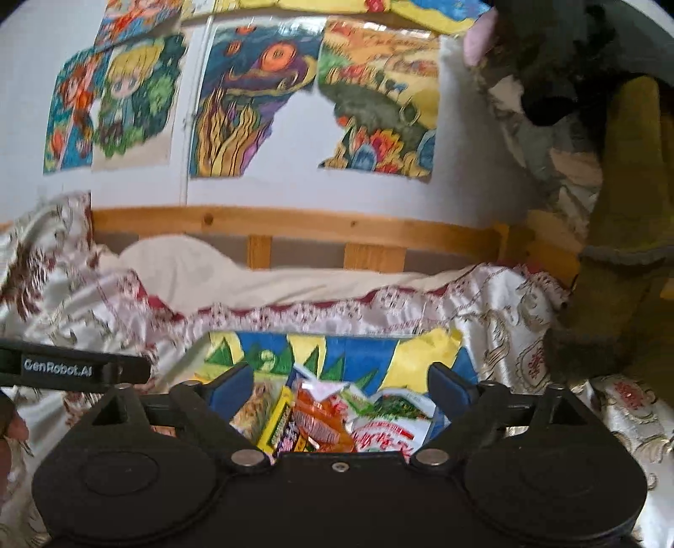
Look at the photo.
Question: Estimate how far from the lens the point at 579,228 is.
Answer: Approximately 38.1 cm.

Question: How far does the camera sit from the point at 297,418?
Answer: Looks like 25.7 cm.

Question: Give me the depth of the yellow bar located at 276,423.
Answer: Somewhere near 25.4 cm.

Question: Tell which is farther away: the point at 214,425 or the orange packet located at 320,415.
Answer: The orange packet located at 320,415, I'd say.

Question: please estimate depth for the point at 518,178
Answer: It's about 60.8 cm away.

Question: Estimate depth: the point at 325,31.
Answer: Estimated at 51.4 cm.

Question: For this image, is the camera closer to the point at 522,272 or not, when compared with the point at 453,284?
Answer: Yes.

